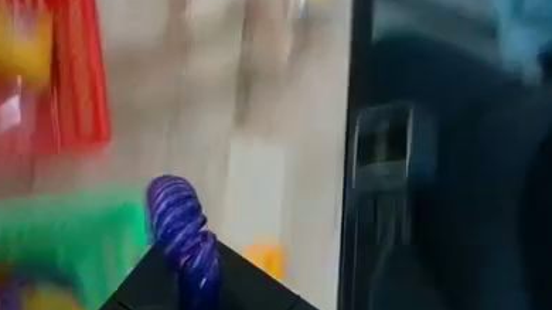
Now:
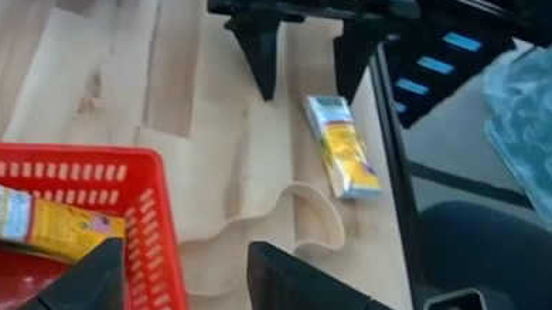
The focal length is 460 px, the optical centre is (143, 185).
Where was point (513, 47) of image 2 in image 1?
out of view
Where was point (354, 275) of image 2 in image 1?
[293, 91]
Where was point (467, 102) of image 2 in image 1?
out of view
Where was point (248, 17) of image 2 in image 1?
out of view
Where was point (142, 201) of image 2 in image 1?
out of view
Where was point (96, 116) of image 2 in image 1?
out of view
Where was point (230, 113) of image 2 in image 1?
out of view
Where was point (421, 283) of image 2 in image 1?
[357, 103]
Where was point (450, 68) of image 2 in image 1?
out of view
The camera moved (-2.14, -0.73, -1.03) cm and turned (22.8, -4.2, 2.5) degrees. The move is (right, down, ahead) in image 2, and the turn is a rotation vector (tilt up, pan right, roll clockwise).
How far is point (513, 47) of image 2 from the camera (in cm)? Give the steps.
Match in image 1: out of view, so can't triangulate
Depth ≈ 57.6 cm
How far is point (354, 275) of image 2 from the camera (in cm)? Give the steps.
Match in image 1: (293, 91)
Lens distortion: small
With the camera's turn undone = (293, 91) rotated by (-22.8, 4.2, -2.5) degrees = (331, 269)
Disparity in x = 331 - 354 = -23 px
Pixels from centre = 331 - 143 = 188 px
Depth = (focal length * move right - pixels from centre * move ahead) / disparity = (460 * (-2.14) - 188 * (-1.03)) / (-23) = (-984.4 - (-193.64)) / (-23) = -790.76 / (-23) = 34.4 cm
